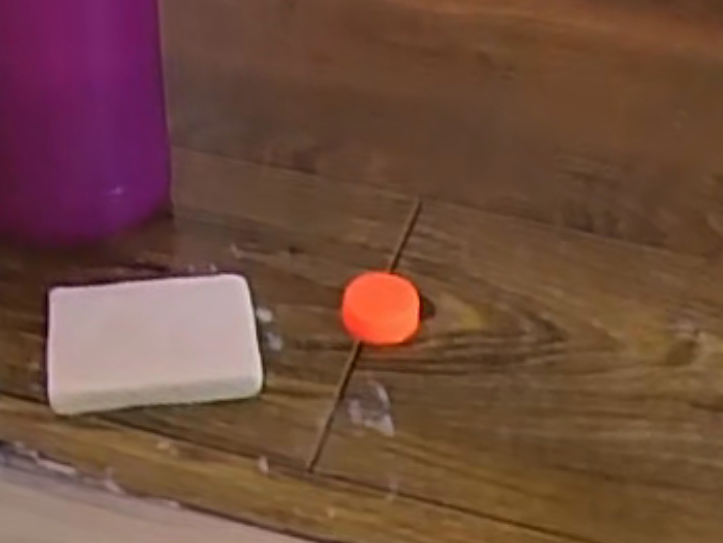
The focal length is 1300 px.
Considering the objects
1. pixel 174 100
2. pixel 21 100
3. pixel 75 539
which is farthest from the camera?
pixel 174 100

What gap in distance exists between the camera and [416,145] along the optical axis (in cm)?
63.1

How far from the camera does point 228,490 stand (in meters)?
0.46

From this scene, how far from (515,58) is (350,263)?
0.668 ft

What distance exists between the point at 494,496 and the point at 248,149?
0.748 feet

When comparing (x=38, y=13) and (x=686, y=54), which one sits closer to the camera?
(x=38, y=13)

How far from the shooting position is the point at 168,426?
19.10 inches

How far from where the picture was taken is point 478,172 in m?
0.62

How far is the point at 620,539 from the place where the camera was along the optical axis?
0.46 metres

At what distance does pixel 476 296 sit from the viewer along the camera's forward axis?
54.9 centimetres

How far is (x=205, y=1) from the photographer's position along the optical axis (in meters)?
0.73

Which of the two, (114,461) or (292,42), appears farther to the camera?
(292,42)

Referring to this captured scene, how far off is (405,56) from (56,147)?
0.23m

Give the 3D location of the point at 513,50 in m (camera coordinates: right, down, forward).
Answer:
(0.083, -0.121, 0.711)

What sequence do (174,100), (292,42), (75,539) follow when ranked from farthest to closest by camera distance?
(292,42) → (174,100) → (75,539)

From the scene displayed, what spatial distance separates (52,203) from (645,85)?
32.9 cm

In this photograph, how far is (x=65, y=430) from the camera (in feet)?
1.57

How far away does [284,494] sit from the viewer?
0.46 m

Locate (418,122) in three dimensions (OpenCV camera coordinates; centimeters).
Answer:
(2.8, -7.4, 65.0)

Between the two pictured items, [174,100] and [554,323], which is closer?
[554,323]

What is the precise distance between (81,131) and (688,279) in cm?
26.8

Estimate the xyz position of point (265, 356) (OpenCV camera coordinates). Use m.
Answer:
(-0.038, 0.033, 0.511)

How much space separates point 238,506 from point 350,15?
1.154ft
